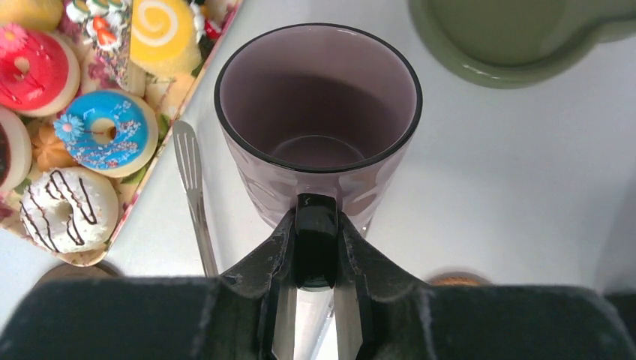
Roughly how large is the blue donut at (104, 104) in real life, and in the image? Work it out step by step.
Real span ≈ 6.6 cm
Edge pixels: (78, 162), (140, 100)
Span in the image = √((140 - 78)² + (162 - 100)²) = 88 px
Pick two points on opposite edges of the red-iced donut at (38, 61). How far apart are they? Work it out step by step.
Real span ≈ 6.4 cm
Edge pixels: (39, 31), (39, 115)
Span in the image = 115 - 31 = 84 px
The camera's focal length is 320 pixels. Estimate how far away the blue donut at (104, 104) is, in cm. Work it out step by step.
Distance = focal length × real span / span in the image = 320 × 6.6 / 88 = 24.0 cm
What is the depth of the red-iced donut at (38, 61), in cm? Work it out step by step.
Distance = focal length × real span / span in the image = 320 × 6.4 / 84 = 24.4 cm
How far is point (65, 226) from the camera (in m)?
0.25
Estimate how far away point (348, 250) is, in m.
0.10
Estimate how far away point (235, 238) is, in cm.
27.7
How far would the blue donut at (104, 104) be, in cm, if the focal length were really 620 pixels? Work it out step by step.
Distance = focal length × real span / span in the image = 620 × 6.6 / 88 = 46.5 cm
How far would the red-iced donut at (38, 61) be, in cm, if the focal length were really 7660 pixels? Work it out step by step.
Distance = focal length × real span / span in the image = 7660 × 6.4 / 84 = 583.6 cm
